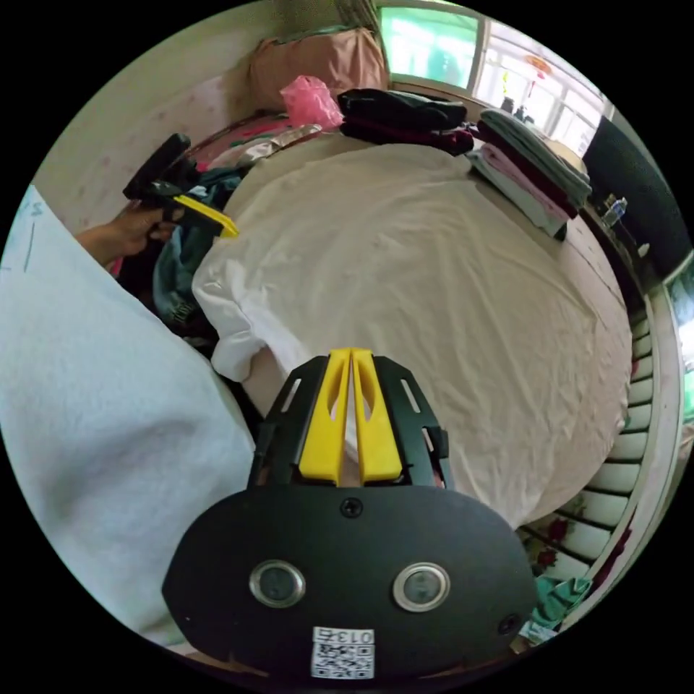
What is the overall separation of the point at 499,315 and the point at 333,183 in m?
0.46

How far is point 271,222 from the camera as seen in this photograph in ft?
1.16

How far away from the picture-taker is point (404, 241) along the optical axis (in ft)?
1.10

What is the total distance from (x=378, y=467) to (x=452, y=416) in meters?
0.26

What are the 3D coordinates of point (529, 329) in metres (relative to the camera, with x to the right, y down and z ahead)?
(0.343, -0.043, 0.292)

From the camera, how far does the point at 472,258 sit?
32.6 cm

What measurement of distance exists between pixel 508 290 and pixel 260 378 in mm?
467

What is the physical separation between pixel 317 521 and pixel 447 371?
0.28m

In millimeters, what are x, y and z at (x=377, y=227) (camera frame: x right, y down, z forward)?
(55, -237, 343)

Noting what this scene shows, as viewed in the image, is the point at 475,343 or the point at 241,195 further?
the point at 241,195

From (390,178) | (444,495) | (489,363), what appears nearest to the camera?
(444,495)

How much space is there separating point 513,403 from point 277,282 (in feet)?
1.46

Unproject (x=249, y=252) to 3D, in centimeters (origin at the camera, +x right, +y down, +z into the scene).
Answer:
(-19.2, -19.1, 33.6)

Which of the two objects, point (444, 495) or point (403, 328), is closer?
point (444, 495)

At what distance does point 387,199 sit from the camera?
1.186ft

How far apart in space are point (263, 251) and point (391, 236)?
0.791 feet

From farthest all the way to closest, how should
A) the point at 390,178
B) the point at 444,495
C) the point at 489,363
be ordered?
the point at 390,178
the point at 489,363
the point at 444,495

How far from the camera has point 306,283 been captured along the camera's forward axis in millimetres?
317

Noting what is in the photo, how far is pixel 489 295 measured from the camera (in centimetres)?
30.8

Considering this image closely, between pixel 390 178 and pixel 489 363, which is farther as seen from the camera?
pixel 390 178

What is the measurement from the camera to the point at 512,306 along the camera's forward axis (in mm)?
303

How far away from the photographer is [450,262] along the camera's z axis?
12.72 inches

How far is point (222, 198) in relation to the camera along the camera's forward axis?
411 millimetres
